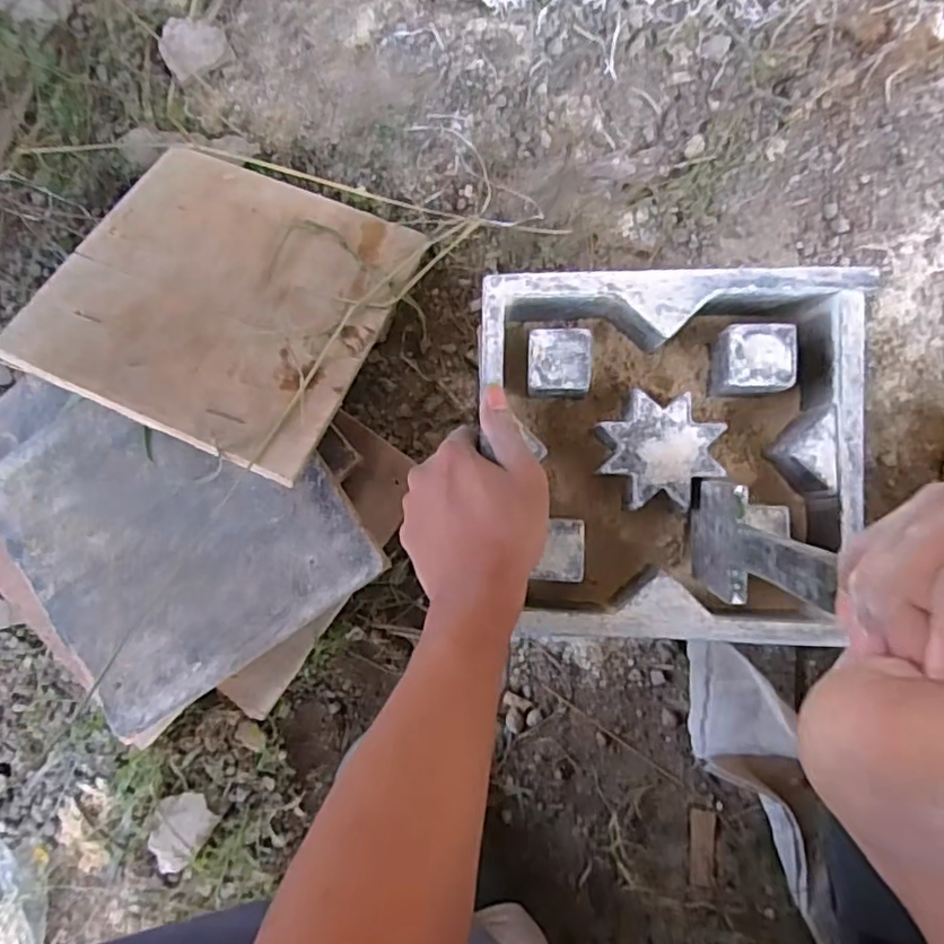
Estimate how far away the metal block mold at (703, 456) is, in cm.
44.0
